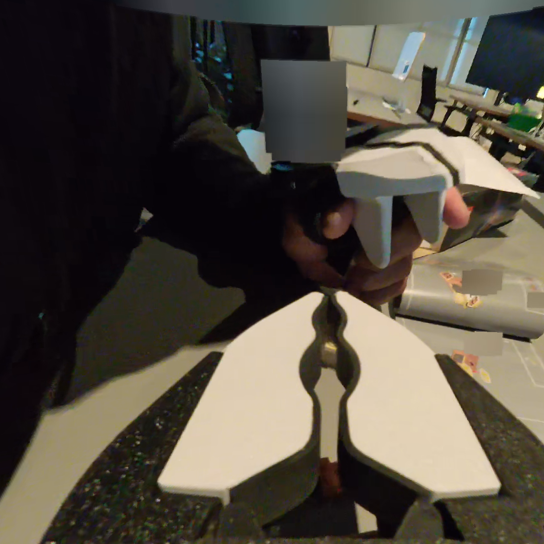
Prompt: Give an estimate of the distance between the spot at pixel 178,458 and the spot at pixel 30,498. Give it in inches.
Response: The distance is about 5.5 in.

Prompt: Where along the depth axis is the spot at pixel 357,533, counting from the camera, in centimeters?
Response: Around 14.8 cm.

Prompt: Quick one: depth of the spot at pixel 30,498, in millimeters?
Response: About 161 mm from the camera.

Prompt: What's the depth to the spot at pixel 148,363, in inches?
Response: Approximately 9.2 in.

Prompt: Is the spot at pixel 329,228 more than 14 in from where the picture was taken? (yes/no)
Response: No.

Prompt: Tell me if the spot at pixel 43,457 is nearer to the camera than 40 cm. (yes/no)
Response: Yes.

